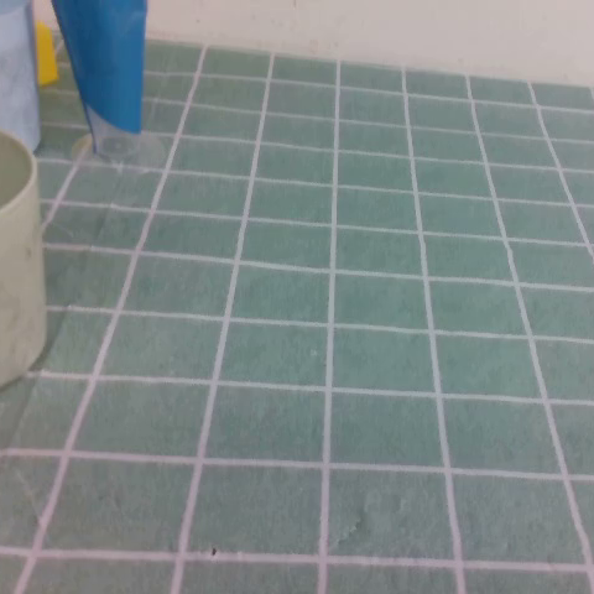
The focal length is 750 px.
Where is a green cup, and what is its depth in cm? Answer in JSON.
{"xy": [14, 260], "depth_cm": 27.0}
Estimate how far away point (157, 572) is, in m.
0.26
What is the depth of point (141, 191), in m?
0.42
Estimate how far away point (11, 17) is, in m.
0.37
